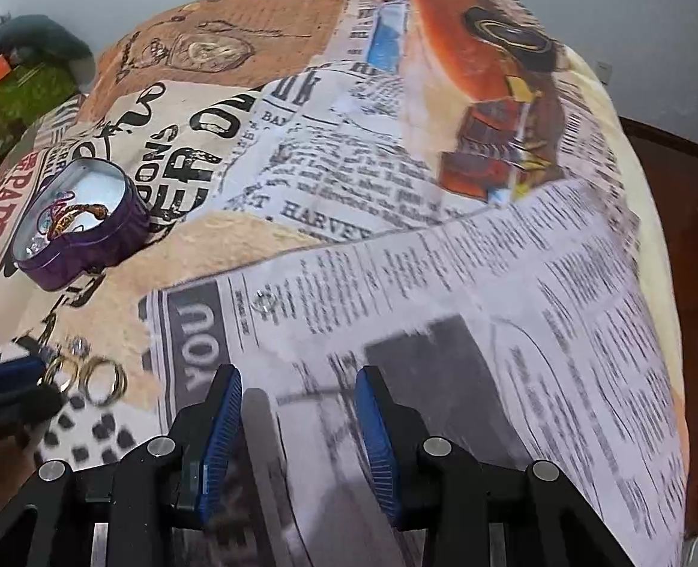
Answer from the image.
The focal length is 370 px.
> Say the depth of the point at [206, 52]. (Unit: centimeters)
around 40.9 centimeters
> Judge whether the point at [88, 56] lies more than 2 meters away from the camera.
no
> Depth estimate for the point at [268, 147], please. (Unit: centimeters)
around 25.2 centimeters
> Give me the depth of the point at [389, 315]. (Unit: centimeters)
around 17.3 centimeters
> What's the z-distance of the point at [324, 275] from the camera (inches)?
around 6.9 inches
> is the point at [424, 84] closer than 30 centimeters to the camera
no
